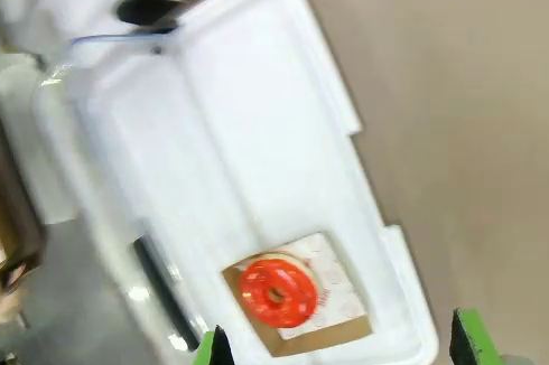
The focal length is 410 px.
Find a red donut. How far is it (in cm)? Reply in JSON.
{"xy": [278, 289], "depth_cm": 44.4}
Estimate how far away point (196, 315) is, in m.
0.525
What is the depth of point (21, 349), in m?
2.634
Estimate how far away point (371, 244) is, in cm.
42.3
